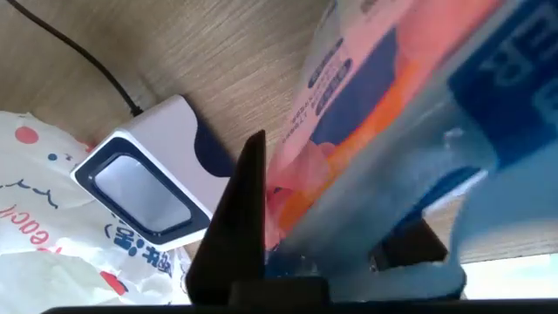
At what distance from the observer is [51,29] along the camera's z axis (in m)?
0.24

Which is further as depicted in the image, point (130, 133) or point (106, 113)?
point (106, 113)

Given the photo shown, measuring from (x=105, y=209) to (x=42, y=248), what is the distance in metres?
0.05

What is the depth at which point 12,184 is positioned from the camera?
24.9cm

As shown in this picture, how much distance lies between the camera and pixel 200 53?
0.20 m

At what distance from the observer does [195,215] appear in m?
0.20

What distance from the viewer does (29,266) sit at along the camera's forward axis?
0.745ft

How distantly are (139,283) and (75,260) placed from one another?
0.06 metres

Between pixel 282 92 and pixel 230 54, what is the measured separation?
0.04 m

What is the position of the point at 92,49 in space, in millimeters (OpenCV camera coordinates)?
(-156, -89, 235)

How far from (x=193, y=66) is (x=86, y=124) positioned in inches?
6.12

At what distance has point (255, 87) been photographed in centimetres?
19.2

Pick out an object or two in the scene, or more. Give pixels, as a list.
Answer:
- pouch (366,113)

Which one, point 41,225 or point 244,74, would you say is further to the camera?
point 41,225

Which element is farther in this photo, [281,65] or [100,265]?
[100,265]

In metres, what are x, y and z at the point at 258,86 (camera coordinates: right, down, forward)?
(-0.014, -0.046, 0.191)

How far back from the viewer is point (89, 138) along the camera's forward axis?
0.952 feet

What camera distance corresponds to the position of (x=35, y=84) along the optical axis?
0.29 metres
